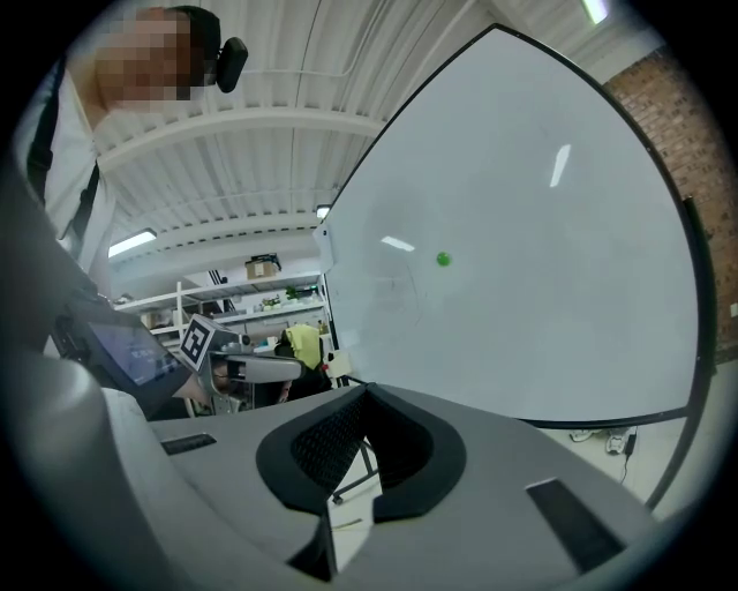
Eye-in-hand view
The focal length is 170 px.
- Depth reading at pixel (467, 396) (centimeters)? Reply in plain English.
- It's roughly 36.2 centimetres from the lens.
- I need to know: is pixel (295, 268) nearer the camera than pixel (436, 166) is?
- no
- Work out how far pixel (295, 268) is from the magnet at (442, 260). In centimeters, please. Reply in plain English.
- Best guess: 347.0 centimetres.
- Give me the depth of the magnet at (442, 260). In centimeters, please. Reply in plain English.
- 39.6 centimetres, roughly.
